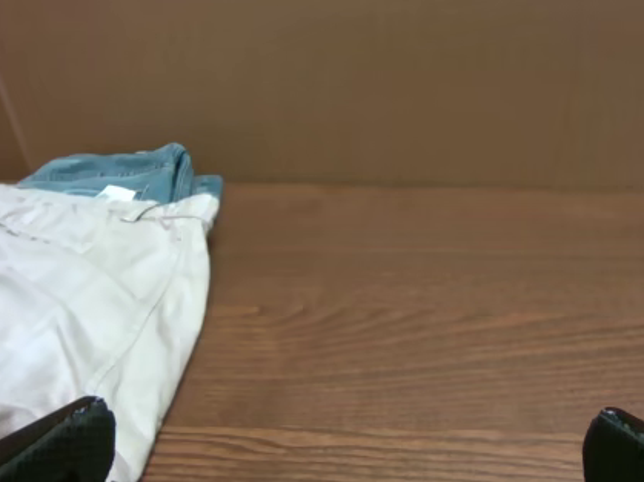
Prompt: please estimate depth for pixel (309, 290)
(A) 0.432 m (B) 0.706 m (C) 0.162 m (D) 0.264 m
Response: A

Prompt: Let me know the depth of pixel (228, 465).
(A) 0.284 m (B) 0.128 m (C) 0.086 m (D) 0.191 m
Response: A

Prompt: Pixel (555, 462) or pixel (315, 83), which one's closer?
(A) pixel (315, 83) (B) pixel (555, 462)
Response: B

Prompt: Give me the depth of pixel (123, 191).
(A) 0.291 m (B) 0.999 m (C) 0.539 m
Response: C

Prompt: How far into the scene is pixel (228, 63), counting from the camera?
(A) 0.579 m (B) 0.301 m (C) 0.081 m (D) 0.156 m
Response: A

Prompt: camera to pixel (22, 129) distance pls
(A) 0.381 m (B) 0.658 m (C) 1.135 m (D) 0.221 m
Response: B

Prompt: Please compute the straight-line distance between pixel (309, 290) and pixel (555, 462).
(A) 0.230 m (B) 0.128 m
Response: A

